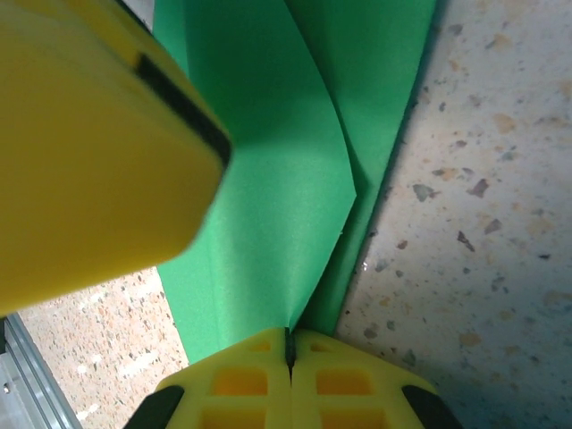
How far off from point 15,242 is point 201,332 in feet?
0.319

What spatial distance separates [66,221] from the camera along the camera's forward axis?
33 millimetres

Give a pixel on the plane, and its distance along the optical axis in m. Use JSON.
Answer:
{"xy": [268, 179], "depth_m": 0.087}

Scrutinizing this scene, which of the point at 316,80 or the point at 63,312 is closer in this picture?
the point at 316,80

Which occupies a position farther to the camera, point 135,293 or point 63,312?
point 63,312

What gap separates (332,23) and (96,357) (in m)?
0.201

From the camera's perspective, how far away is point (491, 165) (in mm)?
61

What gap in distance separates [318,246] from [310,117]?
0.029m

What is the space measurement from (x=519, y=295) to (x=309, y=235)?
43 millimetres

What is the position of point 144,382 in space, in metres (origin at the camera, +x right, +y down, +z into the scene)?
(-0.065, 0.075, 0.158)

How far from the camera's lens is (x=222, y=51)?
89mm

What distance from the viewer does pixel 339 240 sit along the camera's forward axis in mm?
80

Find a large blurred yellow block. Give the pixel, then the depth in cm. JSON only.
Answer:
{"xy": [89, 151], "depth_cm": 3.1}

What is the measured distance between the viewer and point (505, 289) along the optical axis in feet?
0.204

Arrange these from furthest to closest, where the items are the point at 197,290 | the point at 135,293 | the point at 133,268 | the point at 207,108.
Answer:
the point at 135,293
the point at 197,290
the point at 207,108
the point at 133,268

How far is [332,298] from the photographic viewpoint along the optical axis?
0.084 m

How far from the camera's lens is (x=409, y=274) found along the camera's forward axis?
2.87 inches

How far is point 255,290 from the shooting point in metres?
0.095

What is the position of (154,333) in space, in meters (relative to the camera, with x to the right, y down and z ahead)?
(-0.055, 0.048, 0.145)
